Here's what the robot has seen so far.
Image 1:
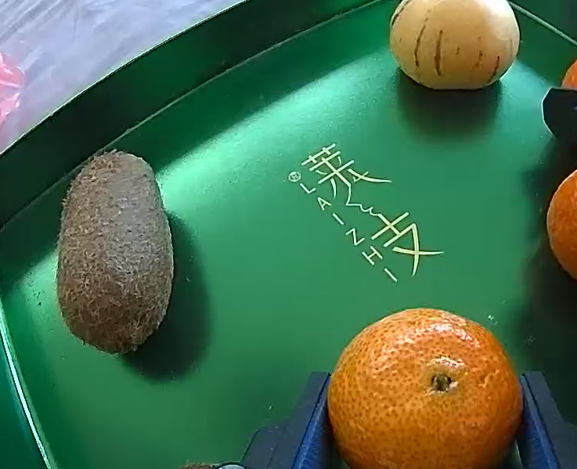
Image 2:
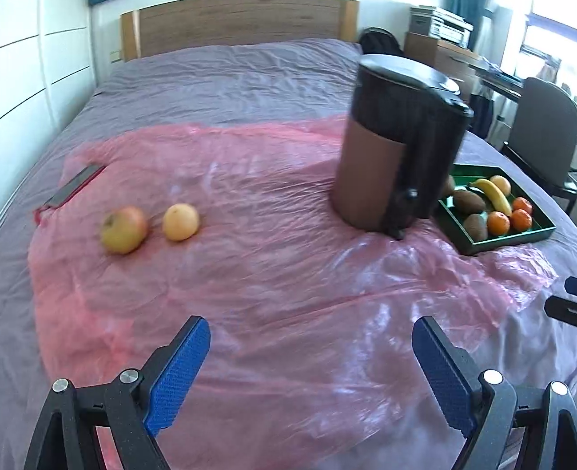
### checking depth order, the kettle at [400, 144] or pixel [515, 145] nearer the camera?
kettle at [400, 144]

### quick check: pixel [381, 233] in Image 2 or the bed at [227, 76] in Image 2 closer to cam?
pixel [381, 233] in Image 2

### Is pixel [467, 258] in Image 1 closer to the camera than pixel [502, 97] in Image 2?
yes

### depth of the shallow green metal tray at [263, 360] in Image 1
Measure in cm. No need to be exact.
14

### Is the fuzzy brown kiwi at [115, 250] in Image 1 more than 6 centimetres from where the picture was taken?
yes

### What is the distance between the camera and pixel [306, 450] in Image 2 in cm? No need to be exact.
17

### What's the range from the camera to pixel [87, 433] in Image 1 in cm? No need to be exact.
14

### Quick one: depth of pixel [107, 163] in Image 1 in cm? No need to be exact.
16

